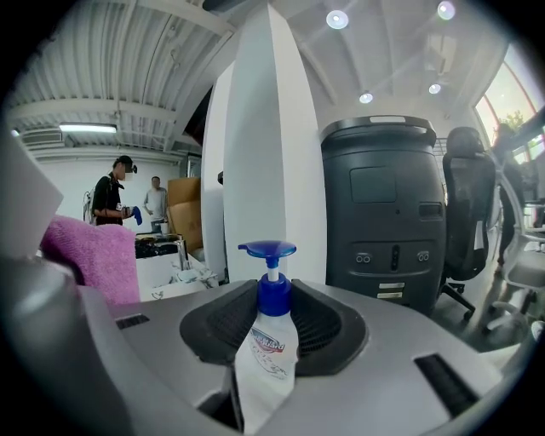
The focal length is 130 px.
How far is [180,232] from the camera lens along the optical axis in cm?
103.0

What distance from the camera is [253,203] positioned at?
0.270 metres

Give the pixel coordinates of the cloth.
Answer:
(88, 256)

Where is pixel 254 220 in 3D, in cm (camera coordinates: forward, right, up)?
(27.0, -4.0, -0.6)

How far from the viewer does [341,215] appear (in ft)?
1.376

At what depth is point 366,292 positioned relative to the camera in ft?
1.212

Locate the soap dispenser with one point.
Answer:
(266,349)

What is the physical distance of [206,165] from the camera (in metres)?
1.014

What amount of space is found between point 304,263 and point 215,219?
3.192ft

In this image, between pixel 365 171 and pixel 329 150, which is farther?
pixel 329 150

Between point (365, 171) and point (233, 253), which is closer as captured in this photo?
point (233, 253)

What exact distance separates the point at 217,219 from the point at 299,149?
3.233 feet

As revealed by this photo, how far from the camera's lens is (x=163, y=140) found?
2069 millimetres

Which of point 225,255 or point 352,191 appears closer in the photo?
point 352,191

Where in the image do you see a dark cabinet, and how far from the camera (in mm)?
[384, 213], 346 mm

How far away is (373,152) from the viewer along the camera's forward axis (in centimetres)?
35.1

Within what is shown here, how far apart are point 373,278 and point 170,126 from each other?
3.100 meters

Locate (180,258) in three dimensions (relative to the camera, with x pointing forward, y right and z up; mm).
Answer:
(493, -418, -185)

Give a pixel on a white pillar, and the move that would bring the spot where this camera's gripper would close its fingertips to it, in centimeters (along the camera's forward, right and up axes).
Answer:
[271,153], offset (12.6, 0.4, 17.5)

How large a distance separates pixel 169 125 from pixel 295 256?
113.87 inches

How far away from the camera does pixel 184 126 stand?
1707 mm
